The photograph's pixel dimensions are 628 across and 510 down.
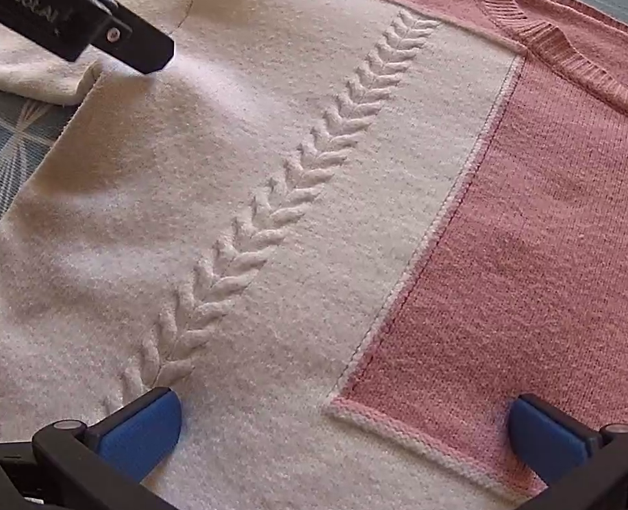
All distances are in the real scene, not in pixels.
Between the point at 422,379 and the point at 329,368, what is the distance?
0.028m

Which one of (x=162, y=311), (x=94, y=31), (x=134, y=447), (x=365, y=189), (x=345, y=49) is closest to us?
(x=134, y=447)

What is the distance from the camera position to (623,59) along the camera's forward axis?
0.237 meters

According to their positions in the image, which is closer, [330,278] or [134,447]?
[134,447]

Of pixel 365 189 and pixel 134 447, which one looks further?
pixel 365 189

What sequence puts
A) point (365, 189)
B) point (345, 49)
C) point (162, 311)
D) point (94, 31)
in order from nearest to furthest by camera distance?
point (94, 31) < point (162, 311) < point (365, 189) < point (345, 49)

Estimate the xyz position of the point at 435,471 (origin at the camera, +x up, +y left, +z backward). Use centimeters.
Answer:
(-6.0, -3.3, -13.0)

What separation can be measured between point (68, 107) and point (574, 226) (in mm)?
232

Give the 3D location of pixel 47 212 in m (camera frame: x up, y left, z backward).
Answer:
(0.018, 0.105, -0.182)

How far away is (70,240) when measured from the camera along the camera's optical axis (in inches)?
6.93

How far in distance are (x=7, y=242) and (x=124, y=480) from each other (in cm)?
14.6

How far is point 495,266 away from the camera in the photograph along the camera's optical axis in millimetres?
166

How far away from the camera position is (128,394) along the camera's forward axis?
146 millimetres

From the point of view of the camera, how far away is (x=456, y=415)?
0.456ft

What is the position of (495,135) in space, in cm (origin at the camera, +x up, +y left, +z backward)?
(5.1, -7.6, -20.2)

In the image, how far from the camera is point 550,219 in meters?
0.177

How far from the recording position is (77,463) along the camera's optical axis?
0.074 meters

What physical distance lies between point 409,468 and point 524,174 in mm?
123

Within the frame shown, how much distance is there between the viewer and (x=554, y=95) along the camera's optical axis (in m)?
0.217

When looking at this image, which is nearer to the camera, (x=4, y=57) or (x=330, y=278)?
(x=330, y=278)

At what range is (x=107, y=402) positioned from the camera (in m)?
0.145

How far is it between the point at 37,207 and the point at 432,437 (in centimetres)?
16.8

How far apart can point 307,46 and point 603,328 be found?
0.593ft
